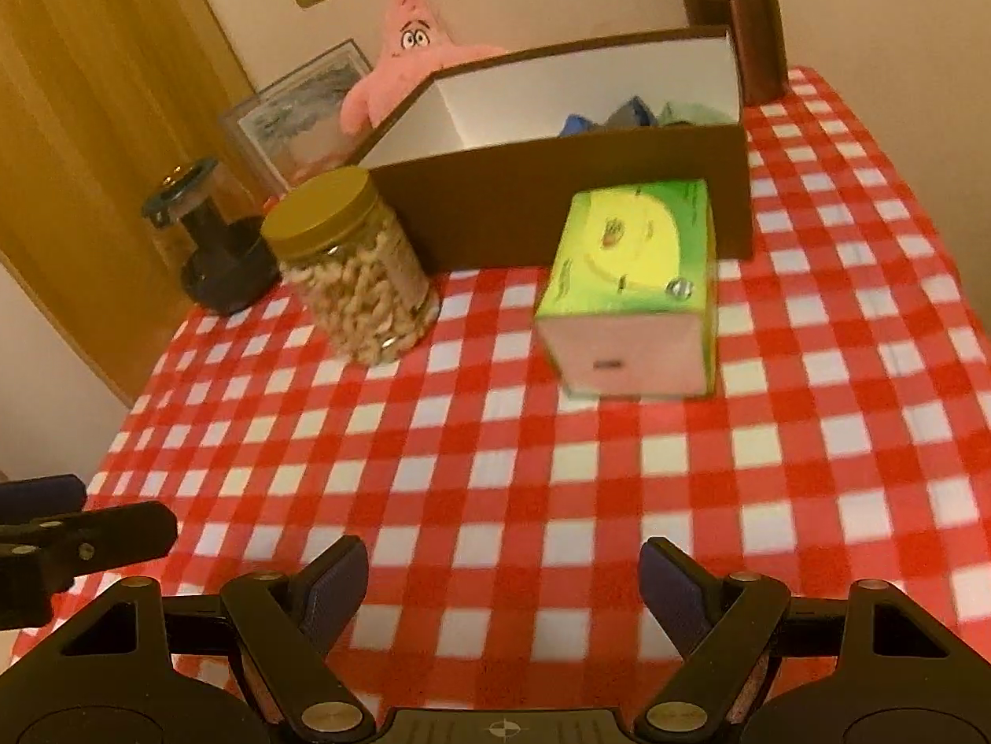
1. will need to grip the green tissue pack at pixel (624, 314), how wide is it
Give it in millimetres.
approximately 95 mm
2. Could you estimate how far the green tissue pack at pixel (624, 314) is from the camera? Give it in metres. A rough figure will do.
approximately 0.32 m
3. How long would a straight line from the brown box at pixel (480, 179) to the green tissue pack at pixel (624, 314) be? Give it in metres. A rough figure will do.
approximately 0.19 m
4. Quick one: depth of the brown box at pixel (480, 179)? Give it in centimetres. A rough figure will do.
approximately 43 cm
